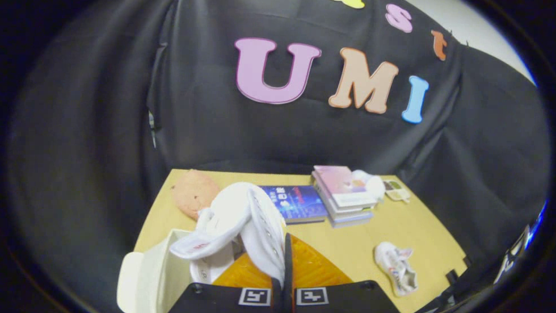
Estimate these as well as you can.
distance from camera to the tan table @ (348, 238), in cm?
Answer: 49.3 centimeters
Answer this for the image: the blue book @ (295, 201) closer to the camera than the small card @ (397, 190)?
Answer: yes
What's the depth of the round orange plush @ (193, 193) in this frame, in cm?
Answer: 44.7 centimeters
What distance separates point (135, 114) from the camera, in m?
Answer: 0.531 meters
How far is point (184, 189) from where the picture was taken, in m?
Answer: 0.457 meters
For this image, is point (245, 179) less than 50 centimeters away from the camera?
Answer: no
